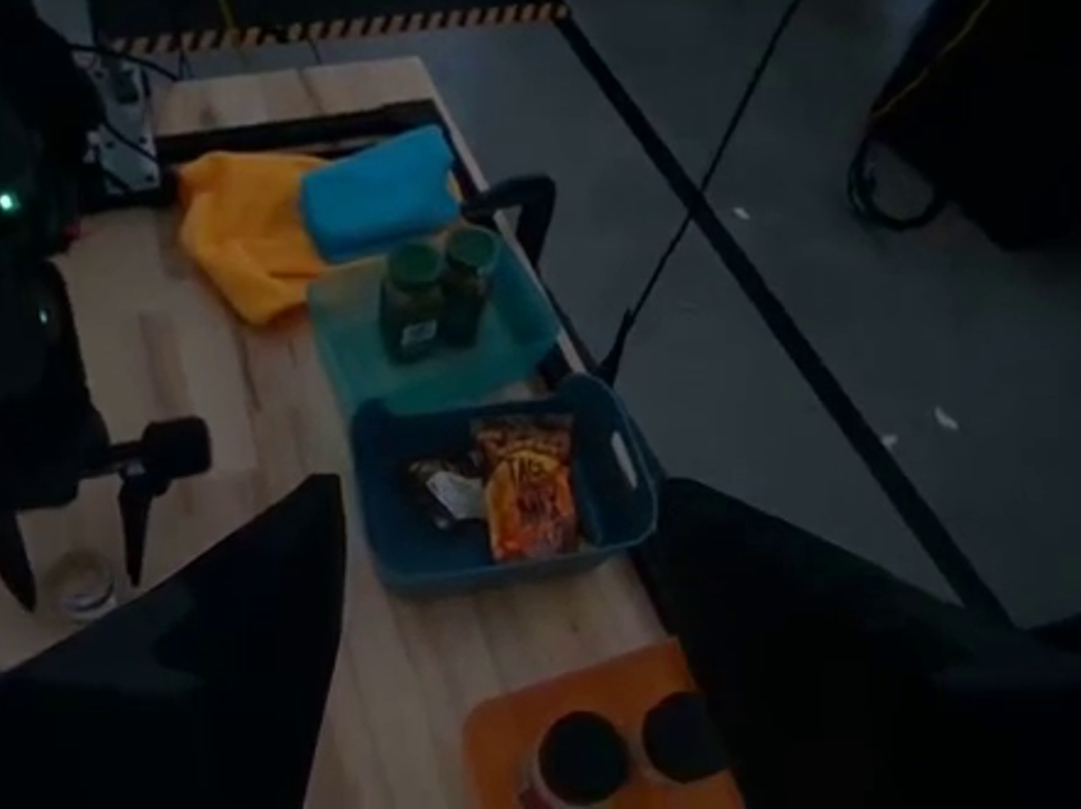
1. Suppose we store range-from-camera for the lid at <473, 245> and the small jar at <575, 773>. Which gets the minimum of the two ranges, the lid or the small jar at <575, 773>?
the small jar
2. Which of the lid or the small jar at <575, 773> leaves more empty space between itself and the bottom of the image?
the lid
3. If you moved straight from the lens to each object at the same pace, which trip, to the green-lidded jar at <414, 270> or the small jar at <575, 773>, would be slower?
the green-lidded jar
